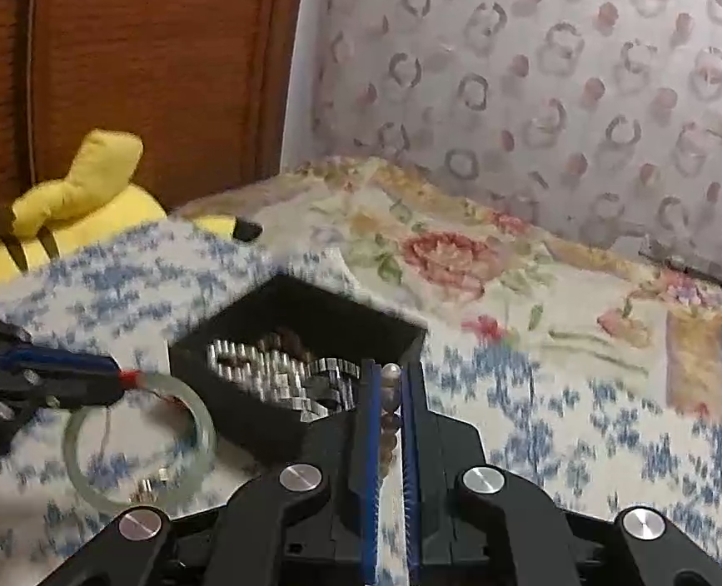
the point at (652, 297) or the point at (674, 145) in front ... The point at (652, 297)
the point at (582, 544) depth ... 0.068 meters
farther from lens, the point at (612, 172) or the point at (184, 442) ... The point at (612, 172)
